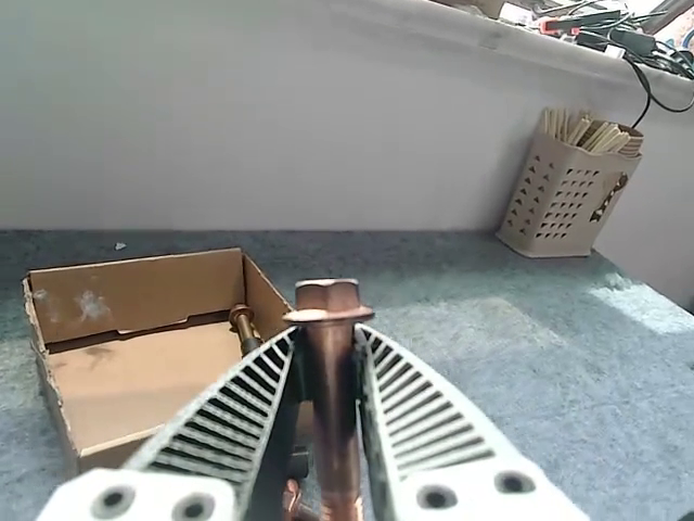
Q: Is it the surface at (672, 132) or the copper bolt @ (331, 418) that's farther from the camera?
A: The surface at (672, 132).
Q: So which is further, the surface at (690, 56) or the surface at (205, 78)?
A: The surface at (690, 56).
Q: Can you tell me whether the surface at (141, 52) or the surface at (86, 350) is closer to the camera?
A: The surface at (86, 350).
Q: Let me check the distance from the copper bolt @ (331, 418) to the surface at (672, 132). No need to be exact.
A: 871 mm.
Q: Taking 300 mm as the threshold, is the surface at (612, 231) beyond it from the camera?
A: Yes.
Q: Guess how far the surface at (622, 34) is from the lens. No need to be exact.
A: 712 mm.
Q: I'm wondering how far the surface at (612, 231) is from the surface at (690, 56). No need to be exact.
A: 290 mm.
